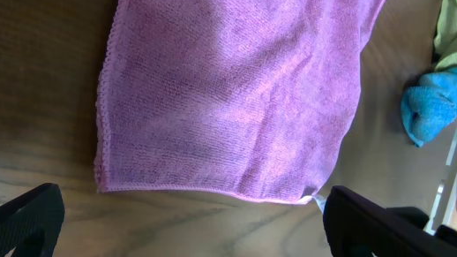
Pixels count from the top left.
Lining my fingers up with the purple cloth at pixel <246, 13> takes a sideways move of 4.0 cm right.
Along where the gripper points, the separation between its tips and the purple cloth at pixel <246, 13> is 13.9 cm.
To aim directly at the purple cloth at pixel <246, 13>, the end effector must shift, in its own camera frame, up.
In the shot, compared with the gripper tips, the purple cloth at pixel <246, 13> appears higher.
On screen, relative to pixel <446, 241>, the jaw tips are higher.
